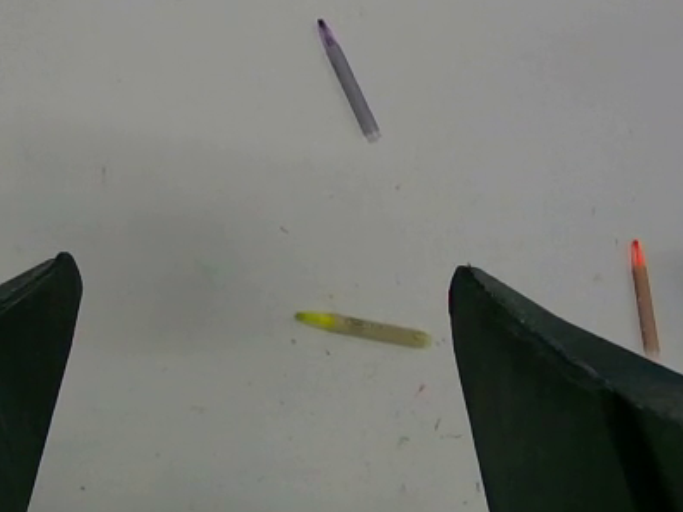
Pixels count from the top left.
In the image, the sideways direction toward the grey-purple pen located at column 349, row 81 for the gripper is right.
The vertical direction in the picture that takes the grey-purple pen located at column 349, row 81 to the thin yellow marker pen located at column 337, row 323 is down.
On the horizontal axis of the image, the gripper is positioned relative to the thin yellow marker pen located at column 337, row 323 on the left.
